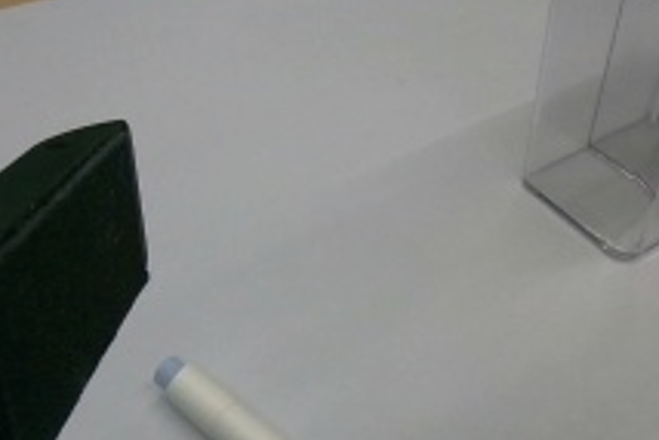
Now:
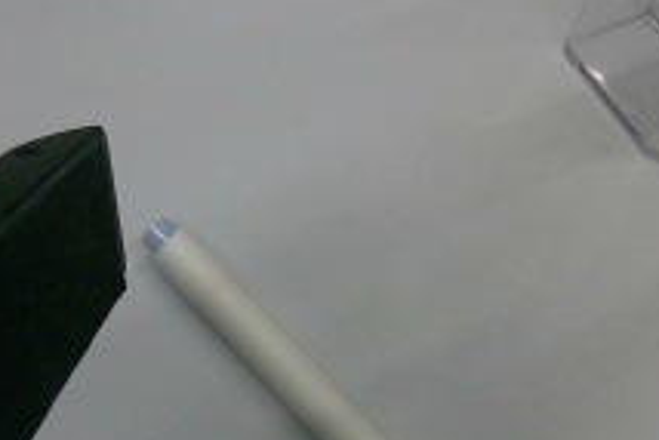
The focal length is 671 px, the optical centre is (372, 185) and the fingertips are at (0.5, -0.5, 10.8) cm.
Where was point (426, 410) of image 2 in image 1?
out of view
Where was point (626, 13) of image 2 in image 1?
[571, 149]
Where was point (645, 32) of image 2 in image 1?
[591, 161]
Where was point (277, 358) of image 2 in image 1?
out of view
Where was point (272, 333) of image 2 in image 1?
out of view
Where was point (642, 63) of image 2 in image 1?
[592, 185]
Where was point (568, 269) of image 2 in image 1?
[551, 362]
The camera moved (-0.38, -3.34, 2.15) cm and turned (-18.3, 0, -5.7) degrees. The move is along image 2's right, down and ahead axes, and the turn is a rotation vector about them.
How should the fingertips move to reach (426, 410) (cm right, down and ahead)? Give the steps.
Match in image 1: out of view, so can't triangulate
Depth by eye ≈ 18.6 cm
Right of the camera = (x − centre x) × depth ÷ focal length = (426 − 372) × 18.6 ÷ 671 = 1.5 cm
Down from the camera = (y − centre y) × depth ÷ focal length = (410 − 185) × 18.6 ÷ 671 = 6.2 cm
Offset = (right, down, depth) − fingertips = (1.5, 6.2, 18.6) − (0.5, -0.5, 10.8) = (1.0, 6.7, 7.8) cm
Would the fingertips close on that exact spot? no
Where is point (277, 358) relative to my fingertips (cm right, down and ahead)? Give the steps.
Match in image 1: out of view, so can't triangulate
Depth by eye ≈ 18.2 cm
Right of the camera = (x − centre x) × depth ÷ focal length = (277 − 372) × 18.2 ÷ 671 = -2.6 cm
Down from the camera = (y − centre y) × depth ÷ focal length = (358 − 185) × 18.2 ÷ 671 = 4.7 cm
Offset = (right, down, depth) − fingertips = (-2.6, 4.7, 18.2) − (0.5, -0.5, 10.8) = (-3.1, 5.2, 7.4) cm
Would the fingertips close on that exact spot? no
